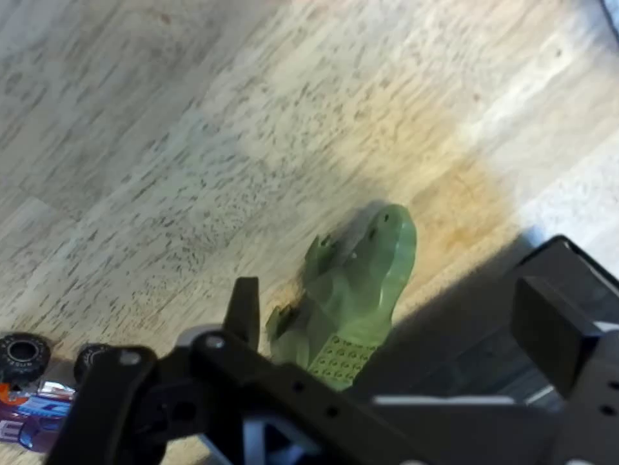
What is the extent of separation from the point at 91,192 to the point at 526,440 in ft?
0.679

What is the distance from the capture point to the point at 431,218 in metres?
0.290

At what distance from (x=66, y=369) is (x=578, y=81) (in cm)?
33.8

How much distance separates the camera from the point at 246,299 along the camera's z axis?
137mm

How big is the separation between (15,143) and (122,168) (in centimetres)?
4.4

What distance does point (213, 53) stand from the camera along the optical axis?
7.94 inches

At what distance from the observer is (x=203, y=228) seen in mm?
252

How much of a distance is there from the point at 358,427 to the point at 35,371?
10.03 inches

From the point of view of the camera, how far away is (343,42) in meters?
0.213

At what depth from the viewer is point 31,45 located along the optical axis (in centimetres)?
18.3

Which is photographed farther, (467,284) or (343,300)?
(467,284)

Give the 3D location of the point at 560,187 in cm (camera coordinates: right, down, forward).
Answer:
(15.8, -2.8, 30.2)

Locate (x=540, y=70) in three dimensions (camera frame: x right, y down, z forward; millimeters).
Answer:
(120, -84, 250)

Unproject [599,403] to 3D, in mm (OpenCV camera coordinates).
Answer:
(53, 31, 87)

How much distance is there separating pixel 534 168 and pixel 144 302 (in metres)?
0.245

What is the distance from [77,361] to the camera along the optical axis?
0.928 feet

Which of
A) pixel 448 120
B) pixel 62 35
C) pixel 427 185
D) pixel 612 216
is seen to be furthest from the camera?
pixel 612 216

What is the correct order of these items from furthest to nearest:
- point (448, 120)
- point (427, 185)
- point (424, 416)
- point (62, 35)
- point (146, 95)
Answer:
point (427, 185), point (448, 120), point (146, 95), point (62, 35), point (424, 416)

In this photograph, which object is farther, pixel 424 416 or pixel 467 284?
pixel 467 284

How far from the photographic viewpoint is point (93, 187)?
223mm

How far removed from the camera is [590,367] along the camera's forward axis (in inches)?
3.86

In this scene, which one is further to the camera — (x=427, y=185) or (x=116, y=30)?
(x=427, y=185)

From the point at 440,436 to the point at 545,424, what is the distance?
0.021m
